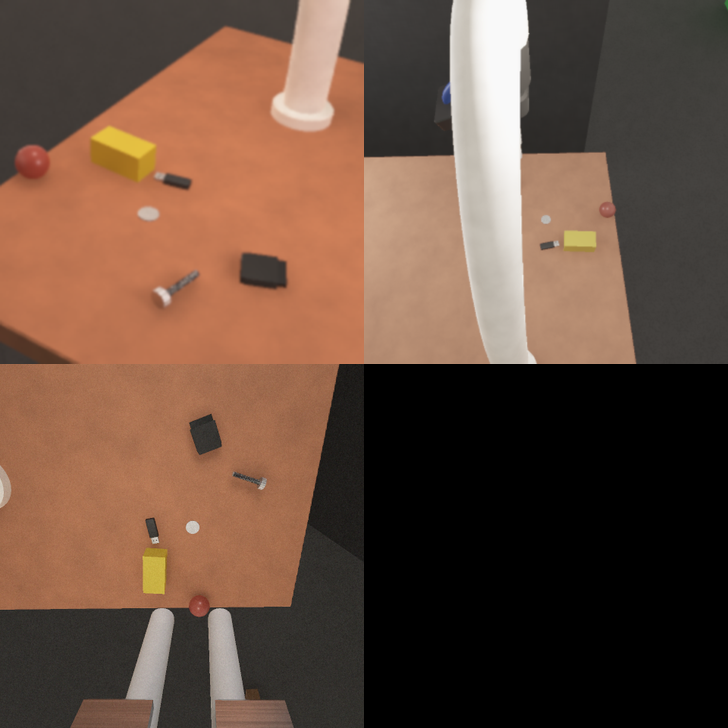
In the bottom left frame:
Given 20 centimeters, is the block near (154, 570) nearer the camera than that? No.
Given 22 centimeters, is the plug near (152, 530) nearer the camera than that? No.
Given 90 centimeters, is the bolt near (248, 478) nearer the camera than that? Yes.
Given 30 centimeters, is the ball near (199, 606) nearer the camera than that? No.
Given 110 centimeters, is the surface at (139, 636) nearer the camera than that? No.
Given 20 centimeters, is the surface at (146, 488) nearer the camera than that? No.
